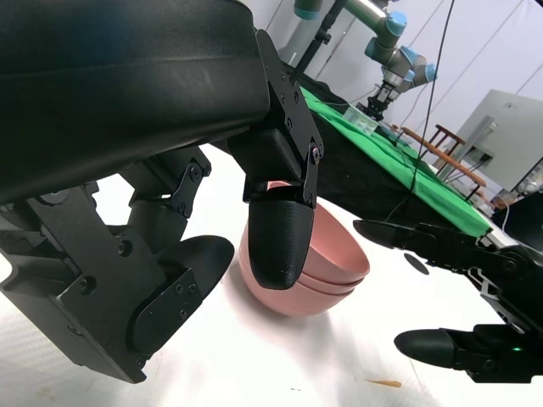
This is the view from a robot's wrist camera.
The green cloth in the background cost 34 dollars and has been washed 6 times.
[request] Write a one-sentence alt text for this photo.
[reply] A black robotic hand reaches toward stacked pink bowls on a white surface, with a robot arm in the background.
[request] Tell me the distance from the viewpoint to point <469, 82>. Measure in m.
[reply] 2.044
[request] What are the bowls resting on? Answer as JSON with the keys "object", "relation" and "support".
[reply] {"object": "bowls", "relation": "on", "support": "white table"}
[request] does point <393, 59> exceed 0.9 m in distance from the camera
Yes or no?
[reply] Yes
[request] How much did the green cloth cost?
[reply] 34 dollars
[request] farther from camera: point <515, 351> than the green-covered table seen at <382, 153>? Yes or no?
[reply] No
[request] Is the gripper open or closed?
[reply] Open
